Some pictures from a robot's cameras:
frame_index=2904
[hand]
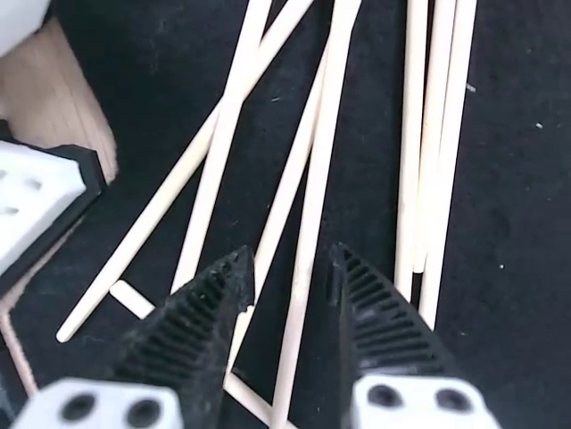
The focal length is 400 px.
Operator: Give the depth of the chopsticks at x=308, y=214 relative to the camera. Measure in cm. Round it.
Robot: 13
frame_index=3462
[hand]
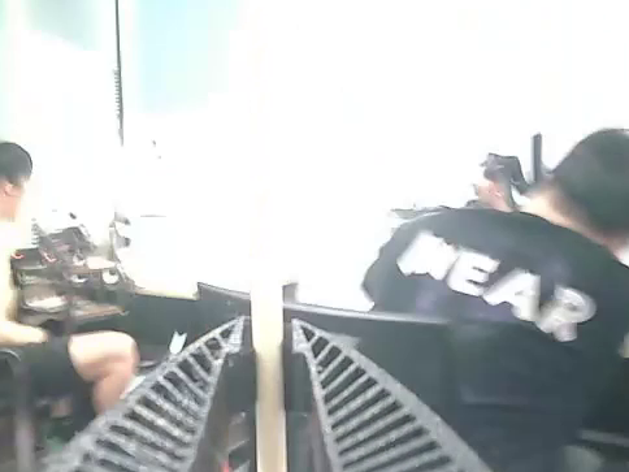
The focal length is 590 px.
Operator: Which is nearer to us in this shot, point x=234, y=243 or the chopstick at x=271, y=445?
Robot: chopstick at x=271, y=445
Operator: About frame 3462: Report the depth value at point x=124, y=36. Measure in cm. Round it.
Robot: 291
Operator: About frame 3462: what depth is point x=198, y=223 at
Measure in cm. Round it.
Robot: 269
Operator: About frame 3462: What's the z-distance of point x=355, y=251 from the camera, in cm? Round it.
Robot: 225
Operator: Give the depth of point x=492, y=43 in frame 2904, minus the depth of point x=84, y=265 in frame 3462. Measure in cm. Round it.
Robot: -193
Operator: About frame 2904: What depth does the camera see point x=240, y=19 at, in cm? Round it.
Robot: 12
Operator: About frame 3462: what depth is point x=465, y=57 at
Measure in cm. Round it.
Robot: 201
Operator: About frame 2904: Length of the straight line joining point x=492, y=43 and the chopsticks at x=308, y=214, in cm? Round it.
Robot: 8
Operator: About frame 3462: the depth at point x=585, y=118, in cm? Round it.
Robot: 184
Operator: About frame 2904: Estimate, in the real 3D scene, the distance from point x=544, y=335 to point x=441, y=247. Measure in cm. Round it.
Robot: 5
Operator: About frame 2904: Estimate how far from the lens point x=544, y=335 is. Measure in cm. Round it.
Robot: 15
